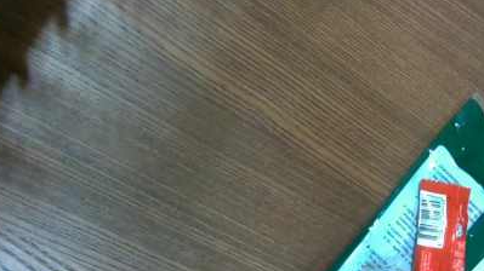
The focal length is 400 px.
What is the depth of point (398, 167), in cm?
25.2
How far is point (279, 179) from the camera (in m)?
0.236
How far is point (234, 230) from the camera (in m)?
0.231
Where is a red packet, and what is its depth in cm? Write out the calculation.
Position in the image: (443, 209)
Edges: (416, 234), (465, 239)
Apparent span = √((465 − 416)² + (239 − 234)²) = 49 px
Actual span ≈ 2.9 cm
Depth = focal length × actual span / apparent span = 400 × 2.9 / 49 = 23.7 cm
